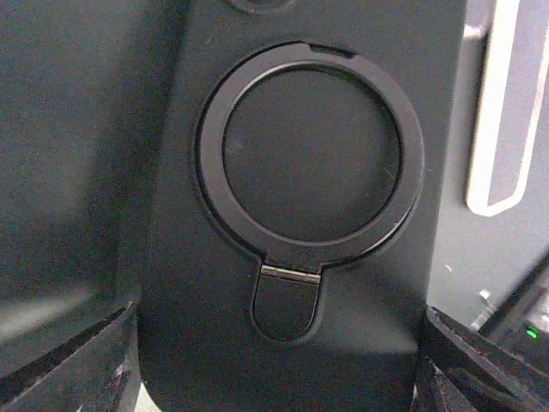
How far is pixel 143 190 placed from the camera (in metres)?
0.100

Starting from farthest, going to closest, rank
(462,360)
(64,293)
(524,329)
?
(524,329)
(64,293)
(462,360)

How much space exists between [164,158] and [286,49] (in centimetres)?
4.0

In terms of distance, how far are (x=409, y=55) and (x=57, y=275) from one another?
0.108m

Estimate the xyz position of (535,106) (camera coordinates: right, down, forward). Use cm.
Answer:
(20.4, -8.0, 26.2)

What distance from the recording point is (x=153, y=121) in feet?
0.319

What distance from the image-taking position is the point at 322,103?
0.083 meters

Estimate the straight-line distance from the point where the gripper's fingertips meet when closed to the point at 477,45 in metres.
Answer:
0.206

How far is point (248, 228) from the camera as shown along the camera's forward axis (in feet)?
0.263

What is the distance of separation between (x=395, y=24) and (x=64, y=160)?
9.1 centimetres

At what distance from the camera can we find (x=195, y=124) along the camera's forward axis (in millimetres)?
82

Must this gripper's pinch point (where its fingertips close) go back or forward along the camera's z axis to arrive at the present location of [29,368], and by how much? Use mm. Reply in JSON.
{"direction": "back", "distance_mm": 36}

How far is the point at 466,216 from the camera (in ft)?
0.786

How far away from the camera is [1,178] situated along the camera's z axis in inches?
3.11

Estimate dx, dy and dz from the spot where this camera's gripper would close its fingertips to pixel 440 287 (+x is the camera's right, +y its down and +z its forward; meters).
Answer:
(0.117, 0.023, 0.143)

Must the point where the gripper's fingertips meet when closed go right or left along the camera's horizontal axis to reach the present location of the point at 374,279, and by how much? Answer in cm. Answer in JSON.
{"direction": "right", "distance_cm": 2.4}

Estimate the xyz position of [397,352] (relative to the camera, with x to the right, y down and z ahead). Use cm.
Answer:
(3.1, 3.6, 8.4)

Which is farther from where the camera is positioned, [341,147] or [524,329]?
[524,329]

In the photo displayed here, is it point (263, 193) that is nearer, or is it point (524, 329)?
point (263, 193)

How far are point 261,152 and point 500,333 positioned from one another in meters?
0.394

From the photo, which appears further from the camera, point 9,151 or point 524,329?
point 524,329

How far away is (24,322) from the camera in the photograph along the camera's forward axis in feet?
0.288

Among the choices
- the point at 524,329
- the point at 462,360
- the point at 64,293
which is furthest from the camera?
the point at 524,329

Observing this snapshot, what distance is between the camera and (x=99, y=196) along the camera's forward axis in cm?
9.2

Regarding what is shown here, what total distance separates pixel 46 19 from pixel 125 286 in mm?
73

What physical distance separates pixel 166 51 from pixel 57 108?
0.033 m

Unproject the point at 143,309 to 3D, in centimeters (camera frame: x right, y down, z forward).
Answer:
(-3.3, 2.5, 8.5)
